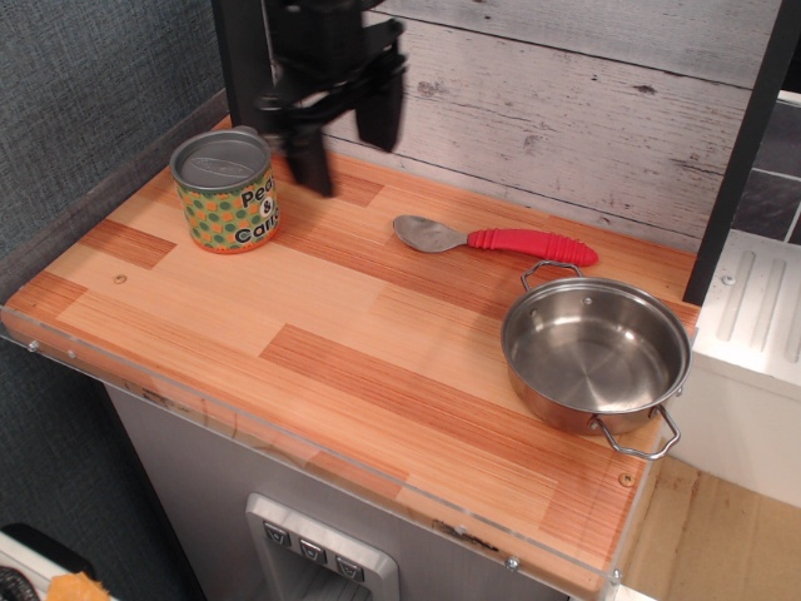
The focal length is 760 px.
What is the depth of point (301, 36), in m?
0.376
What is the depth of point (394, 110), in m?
0.431
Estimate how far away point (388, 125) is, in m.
0.437
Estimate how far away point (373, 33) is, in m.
0.413
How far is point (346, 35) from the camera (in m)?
0.374
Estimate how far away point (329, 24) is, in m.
0.362
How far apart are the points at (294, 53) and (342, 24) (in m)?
0.033
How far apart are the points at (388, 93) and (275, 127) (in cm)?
7.6
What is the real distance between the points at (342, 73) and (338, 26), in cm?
2.4
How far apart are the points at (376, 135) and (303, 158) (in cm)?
7.2
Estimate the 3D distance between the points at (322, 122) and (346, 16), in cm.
5.5
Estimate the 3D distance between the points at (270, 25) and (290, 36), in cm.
1.4
